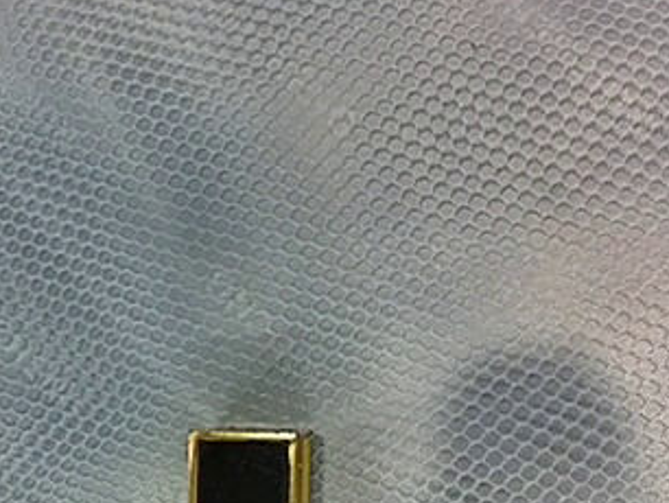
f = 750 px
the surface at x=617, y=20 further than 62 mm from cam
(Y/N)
Y
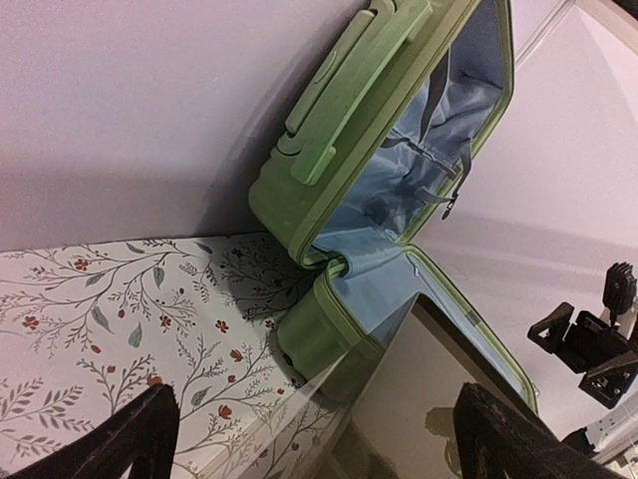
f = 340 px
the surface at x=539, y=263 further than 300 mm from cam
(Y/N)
Y
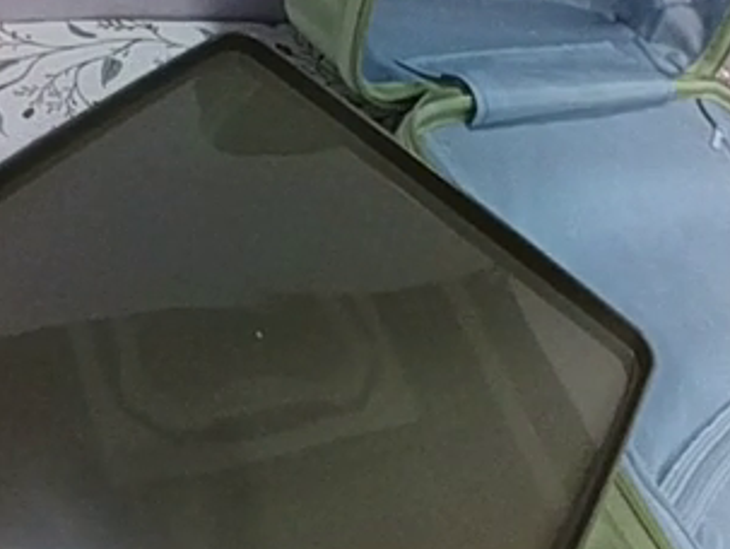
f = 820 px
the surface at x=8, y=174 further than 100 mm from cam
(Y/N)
Y
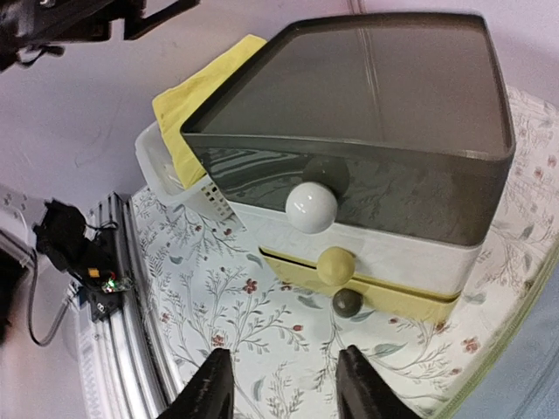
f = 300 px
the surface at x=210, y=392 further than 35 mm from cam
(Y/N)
Y
